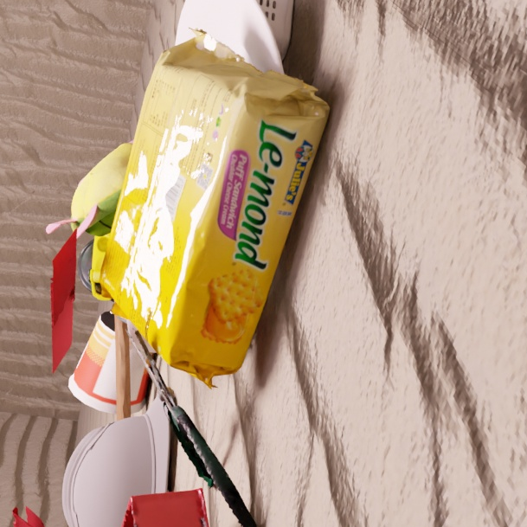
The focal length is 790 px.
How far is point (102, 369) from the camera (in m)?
1.167
